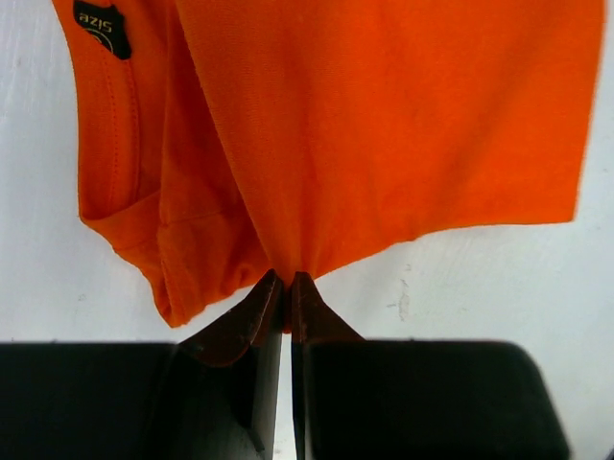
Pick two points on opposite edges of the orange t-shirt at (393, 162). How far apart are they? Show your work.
Actual span ≈ 24.4 cm
Edges: (79, 162), (580, 162)
Span in pixels = 580 − 79 = 501 px
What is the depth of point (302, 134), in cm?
14.3
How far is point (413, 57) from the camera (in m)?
0.160
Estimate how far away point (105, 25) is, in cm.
13.3
